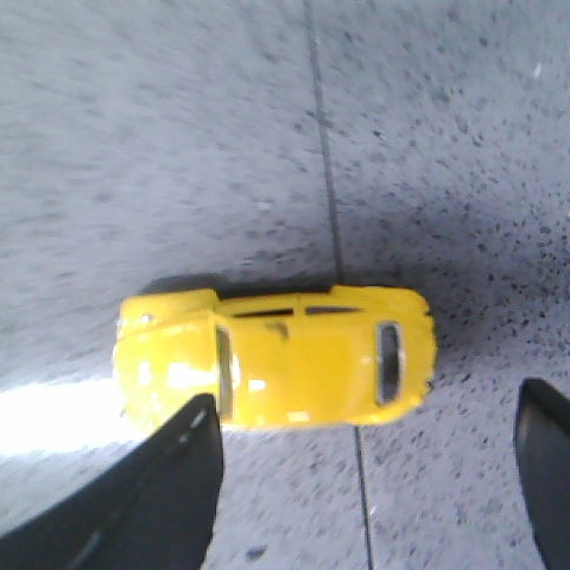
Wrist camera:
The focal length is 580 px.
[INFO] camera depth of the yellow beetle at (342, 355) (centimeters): 16.6
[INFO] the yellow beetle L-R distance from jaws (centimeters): 1.0 to the left
